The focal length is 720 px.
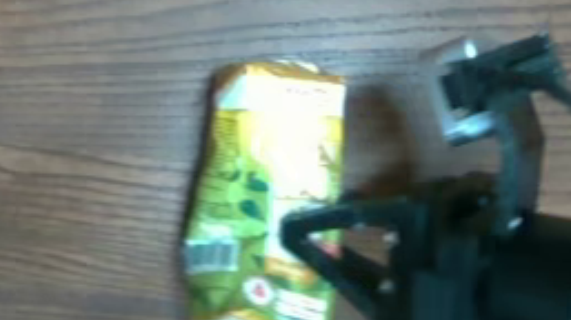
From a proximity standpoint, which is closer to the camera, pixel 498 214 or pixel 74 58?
pixel 498 214

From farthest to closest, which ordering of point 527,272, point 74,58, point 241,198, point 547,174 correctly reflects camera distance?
point 547,174
point 74,58
point 241,198
point 527,272

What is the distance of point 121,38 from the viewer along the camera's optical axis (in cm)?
37.6

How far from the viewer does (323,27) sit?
15.53 inches

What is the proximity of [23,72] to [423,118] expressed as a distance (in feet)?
0.71

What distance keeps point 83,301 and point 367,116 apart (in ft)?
0.59

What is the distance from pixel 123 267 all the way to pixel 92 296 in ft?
0.07

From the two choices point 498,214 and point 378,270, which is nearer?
point 498,214

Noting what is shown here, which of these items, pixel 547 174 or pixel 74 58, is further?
pixel 547 174

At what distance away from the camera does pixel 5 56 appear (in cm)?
36.5

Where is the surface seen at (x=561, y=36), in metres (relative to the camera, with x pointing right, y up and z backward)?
(0.155, 0.070, -0.418)

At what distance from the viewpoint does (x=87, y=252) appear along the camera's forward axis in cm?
36.9

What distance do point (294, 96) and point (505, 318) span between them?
0.437 feet

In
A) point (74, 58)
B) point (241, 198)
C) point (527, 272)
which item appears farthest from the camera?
point (74, 58)

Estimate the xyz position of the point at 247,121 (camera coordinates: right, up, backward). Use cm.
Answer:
(-1.8, 1.8, -33.7)

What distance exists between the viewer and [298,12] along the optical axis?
39.2 centimetres

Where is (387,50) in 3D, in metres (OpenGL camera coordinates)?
(0.055, 0.061, -0.400)

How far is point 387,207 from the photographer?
1.004 feet

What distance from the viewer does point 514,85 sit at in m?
0.28

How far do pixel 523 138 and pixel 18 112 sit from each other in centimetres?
24.4

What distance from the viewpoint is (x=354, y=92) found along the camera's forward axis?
0.40 m

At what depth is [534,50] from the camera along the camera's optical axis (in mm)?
285

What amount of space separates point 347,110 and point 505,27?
0.10 meters
